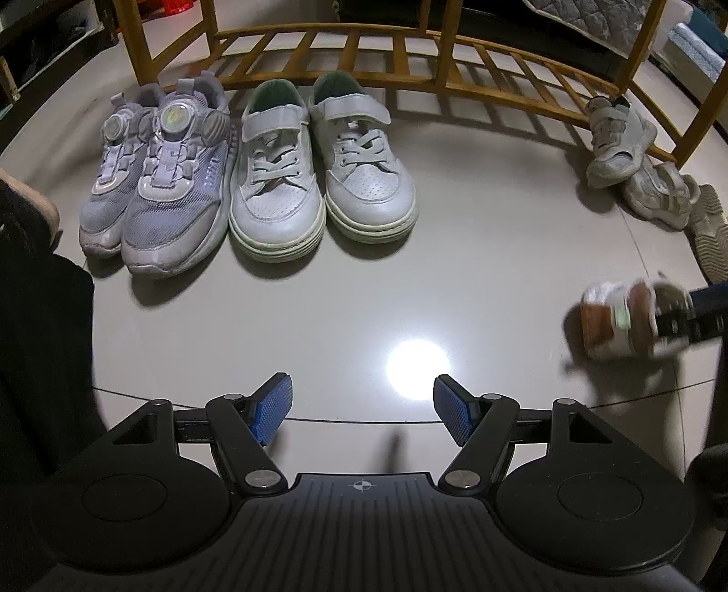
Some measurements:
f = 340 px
Prompt: How far into the scene is the spot at pixel (492, 335), counting from the camera? [centimetres]
Response: approx. 23.9 cm

Prompt: distance camera the spot at pixel (191, 403)
[centimetres]
Response: approx. 20.8 cm

Prompt: Give the depth of the spot at pixel (433, 273) relative to the camera. [centimetres]
Response: approx. 26.1 cm

